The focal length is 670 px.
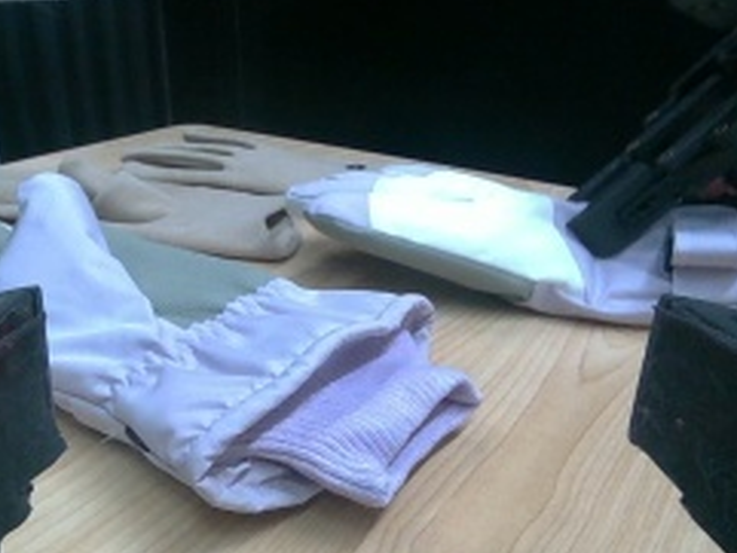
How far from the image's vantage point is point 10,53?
1.445m

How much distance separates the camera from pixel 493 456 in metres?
0.211

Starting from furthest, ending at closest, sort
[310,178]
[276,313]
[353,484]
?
[310,178]
[276,313]
[353,484]

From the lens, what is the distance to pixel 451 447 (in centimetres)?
21.4

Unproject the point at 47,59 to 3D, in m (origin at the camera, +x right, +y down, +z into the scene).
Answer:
(-0.752, -0.510, 1.484)

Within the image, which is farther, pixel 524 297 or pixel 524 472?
pixel 524 297

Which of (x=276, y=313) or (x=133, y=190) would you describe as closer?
(x=276, y=313)

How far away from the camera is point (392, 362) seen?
208mm

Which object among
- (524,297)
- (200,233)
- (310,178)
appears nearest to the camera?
(524,297)

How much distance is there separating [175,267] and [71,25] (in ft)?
4.685

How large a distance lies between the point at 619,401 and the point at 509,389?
1.45 inches

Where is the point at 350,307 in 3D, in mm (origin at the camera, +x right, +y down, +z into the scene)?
(-7, 10, 218)

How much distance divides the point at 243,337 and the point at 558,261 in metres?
0.152

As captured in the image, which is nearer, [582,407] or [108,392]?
[108,392]

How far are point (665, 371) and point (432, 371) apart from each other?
0.117 metres

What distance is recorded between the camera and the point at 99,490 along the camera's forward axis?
18.5 centimetres

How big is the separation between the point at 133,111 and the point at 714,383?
1.682 metres

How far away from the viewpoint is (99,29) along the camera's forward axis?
4.814 ft

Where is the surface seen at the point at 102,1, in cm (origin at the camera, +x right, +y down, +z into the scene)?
(-59.4, -61.4, 143.1)

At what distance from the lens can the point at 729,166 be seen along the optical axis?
0.913 feet

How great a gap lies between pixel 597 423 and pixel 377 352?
0.081 metres

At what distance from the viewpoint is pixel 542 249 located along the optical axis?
299 mm

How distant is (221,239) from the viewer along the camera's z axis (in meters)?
0.349
